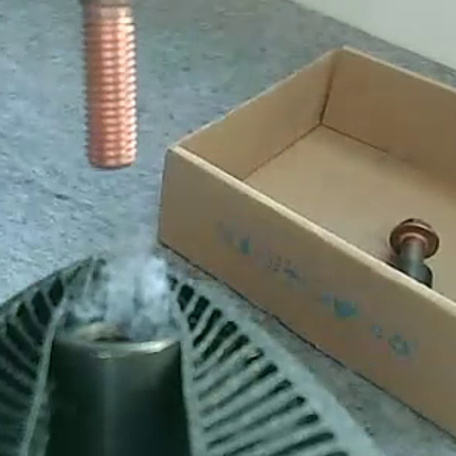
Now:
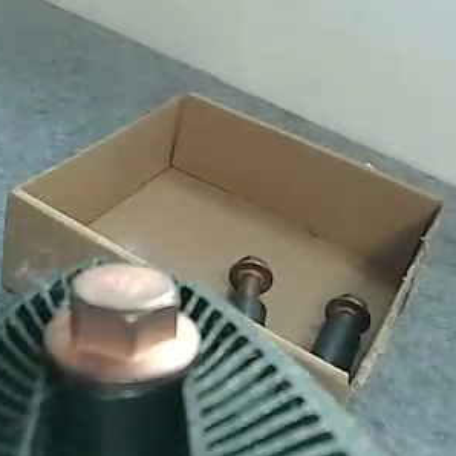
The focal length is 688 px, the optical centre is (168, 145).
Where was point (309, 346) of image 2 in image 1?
out of view
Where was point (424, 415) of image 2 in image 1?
out of view
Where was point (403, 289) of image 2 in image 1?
out of view
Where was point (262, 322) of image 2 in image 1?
[429, 288]
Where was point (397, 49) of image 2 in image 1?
out of view
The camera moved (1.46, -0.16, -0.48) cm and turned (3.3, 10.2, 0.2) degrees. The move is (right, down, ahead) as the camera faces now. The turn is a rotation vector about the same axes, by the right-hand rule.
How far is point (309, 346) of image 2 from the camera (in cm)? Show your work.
Same point in image 1: out of view, so can't triangulate
Depth ≈ 30.2 cm
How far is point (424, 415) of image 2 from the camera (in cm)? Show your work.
Same point in image 1: out of view, so can't triangulate
Depth ≈ 28.4 cm
